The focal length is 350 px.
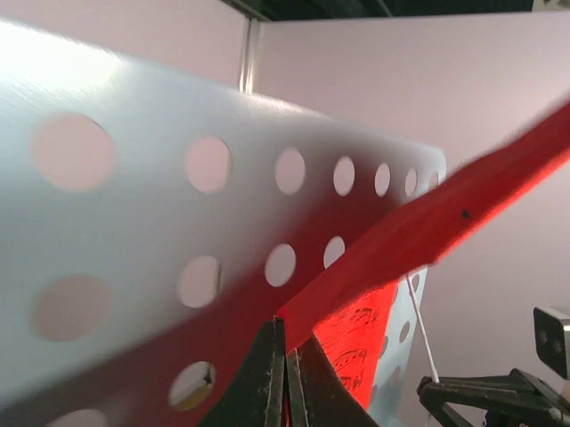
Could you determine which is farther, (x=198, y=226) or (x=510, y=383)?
(x=510, y=383)

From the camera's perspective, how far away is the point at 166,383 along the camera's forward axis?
0.12 metres

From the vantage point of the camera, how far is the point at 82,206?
0.308 ft

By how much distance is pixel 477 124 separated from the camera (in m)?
0.60

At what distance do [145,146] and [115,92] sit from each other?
1.6 centimetres

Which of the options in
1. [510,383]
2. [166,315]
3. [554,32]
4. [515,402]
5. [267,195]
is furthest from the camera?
[554,32]

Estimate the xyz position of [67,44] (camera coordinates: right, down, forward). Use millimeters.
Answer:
(-52, -42, 84)

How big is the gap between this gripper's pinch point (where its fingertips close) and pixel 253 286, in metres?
0.06

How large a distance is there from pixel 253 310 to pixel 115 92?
0.10 metres

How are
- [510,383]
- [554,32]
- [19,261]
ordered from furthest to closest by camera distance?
[554,32]
[510,383]
[19,261]

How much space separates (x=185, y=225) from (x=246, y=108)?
4.8 cm

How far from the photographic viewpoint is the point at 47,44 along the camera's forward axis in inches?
3.18

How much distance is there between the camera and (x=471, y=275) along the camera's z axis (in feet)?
1.96

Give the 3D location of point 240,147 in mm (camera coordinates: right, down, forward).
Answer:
(-16, -26, 130)

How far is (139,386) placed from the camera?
11.6 cm

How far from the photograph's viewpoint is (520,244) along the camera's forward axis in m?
0.56

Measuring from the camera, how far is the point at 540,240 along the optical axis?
54.0 centimetres

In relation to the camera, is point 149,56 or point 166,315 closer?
point 166,315

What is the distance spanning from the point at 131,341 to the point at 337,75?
718mm

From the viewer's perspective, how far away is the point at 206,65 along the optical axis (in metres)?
0.72

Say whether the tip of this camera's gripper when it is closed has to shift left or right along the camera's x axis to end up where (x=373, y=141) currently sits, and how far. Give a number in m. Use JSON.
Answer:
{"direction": "right", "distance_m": 0.051}

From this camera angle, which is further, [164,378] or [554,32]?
[554,32]

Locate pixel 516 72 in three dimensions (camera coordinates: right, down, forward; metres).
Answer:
(0.381, -0.238, 0.566)

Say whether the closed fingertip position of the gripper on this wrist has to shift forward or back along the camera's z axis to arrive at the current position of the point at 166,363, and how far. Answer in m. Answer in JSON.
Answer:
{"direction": "forward", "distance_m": 0.027}

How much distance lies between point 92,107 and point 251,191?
6.4 cm

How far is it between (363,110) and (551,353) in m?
0.56

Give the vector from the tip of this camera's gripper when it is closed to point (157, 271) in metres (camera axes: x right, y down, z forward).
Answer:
(-0.042, -0.016, 0.019)
